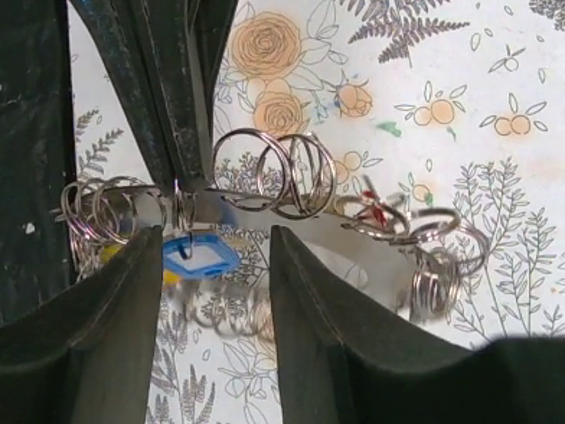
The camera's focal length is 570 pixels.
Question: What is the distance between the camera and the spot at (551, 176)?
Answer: The spot at (551, 176) sits about 281 mm away.

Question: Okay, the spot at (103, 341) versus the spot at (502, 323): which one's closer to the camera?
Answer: That's the spot at (103, 341).

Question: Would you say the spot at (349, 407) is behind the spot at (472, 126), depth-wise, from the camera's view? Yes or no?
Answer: No

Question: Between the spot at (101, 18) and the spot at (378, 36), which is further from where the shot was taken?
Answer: The farther one is the spot at (378, 36).

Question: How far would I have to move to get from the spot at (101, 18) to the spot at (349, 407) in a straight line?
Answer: Roughly 92 mm.

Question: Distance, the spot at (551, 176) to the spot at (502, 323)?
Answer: Looks like 73 mm.

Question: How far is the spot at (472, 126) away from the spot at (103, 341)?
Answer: Close to 249 mm.

